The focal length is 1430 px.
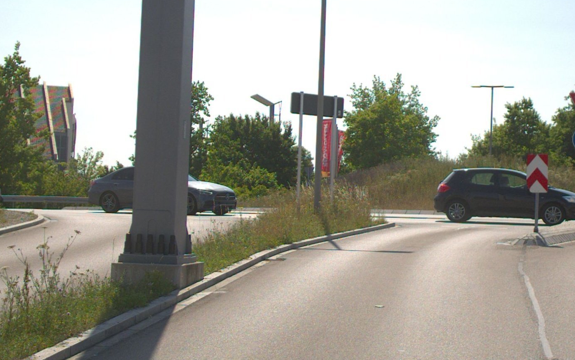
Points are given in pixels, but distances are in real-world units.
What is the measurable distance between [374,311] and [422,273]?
483cm

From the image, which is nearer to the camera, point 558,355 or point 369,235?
point 558,355

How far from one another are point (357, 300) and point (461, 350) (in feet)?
13.8

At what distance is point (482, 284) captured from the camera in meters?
17.9

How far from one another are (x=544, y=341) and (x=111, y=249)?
12.7 meters

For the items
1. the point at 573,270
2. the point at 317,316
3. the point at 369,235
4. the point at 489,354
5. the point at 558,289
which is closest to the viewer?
the point at 489,354

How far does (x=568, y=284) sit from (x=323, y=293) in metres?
3.35

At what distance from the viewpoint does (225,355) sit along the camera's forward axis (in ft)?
37.5

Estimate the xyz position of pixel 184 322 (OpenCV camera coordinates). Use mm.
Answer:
(-985, 1344, 13655)

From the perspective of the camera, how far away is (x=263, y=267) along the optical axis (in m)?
20.3

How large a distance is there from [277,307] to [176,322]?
174 centimetres

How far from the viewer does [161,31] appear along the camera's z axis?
16.7m

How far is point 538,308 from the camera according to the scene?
15000 millimetres

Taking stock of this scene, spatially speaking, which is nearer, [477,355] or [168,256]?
[477,355]

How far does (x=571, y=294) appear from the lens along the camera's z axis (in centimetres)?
1663

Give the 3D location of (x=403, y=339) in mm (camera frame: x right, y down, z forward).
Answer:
(1004, 1370, 12409)

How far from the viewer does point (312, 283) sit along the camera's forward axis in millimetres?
17802

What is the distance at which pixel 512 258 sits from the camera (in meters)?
23.0

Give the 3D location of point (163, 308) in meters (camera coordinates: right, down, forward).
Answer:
(-1.23, 1.26, 14.23)

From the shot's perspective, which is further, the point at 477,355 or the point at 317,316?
the point at 317,316

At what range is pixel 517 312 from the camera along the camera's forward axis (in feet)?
48.0

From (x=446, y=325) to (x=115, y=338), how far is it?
3.22 meters

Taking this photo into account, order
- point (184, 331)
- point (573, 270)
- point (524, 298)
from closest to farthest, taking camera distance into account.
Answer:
point (184, 331)
point (524, 298)
point (573, 270)
